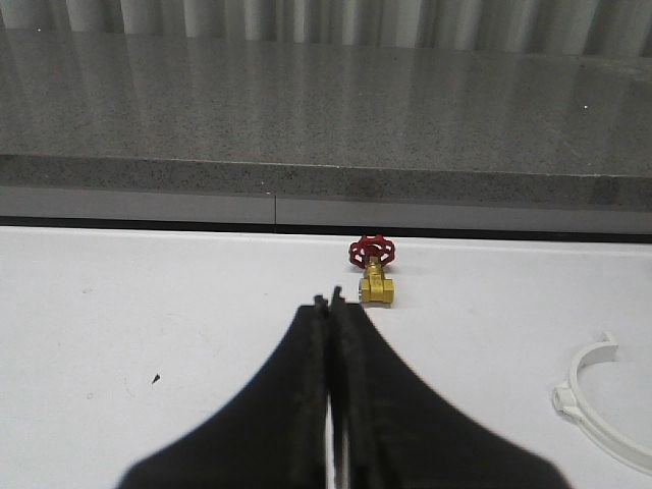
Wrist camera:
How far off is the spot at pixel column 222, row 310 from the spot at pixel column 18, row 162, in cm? 30.0 centimetres
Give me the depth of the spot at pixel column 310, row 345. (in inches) 3.9 inches
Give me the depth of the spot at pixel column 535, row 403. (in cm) 41.8 centimetres
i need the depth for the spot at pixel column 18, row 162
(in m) 0.574 metres
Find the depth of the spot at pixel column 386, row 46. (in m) 1.104 metres
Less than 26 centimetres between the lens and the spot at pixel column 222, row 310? no
